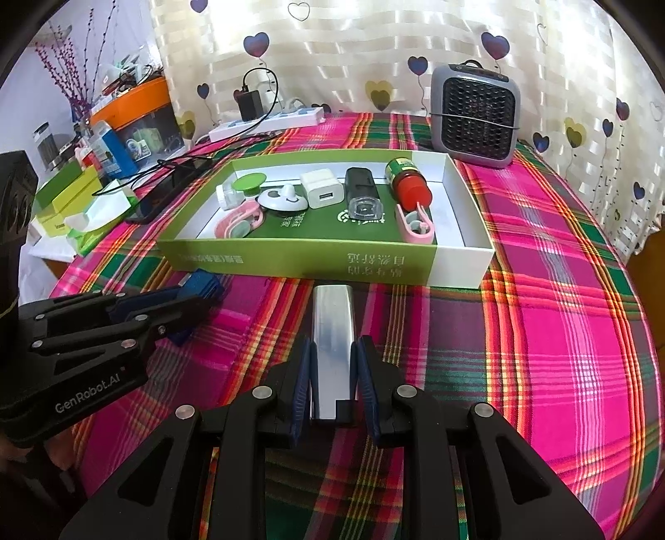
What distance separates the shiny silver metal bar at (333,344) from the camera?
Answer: 11.8 cm
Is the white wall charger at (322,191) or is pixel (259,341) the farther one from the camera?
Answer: the white wall charger at (322,191)
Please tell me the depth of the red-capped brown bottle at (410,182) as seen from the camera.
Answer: 18.9 cm
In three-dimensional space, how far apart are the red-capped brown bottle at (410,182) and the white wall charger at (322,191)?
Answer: 7.5 cm
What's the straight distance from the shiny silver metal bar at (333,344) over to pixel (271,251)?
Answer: 7.0 cm
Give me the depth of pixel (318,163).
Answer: 24.7 cm
